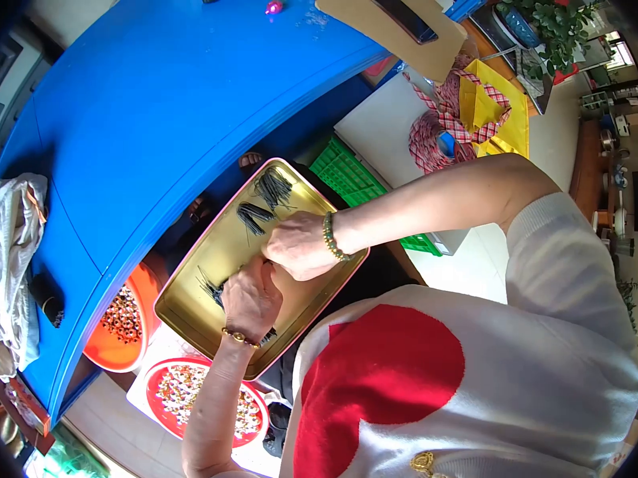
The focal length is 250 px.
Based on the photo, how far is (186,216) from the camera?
73.8 centimetres

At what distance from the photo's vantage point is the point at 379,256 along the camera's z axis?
20.64 inches

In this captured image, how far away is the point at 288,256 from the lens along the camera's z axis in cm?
27.0

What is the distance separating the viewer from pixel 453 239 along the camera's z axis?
0.560 m

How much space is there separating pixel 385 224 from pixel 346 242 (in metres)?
0.042

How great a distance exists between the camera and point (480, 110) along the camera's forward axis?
491 millimetres

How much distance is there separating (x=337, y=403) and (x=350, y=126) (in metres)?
0.524

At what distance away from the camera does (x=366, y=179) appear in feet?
2.122

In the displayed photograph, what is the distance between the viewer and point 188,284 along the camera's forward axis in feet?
1.135

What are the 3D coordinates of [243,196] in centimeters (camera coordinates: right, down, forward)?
(-11.5, -6.4, 35.6)

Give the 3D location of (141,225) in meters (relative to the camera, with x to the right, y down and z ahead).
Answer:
(-0.248, -0.019, 0.275)

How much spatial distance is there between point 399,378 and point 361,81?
1001 millimetres

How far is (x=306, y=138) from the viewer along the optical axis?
83.8 centimetres

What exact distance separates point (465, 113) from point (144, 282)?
1008 mm

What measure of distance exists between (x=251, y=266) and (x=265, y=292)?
0.037 m

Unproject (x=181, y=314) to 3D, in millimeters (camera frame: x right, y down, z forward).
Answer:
(-229, 125, 347)

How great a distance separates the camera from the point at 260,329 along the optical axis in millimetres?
253

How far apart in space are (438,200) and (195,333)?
1.306 feet
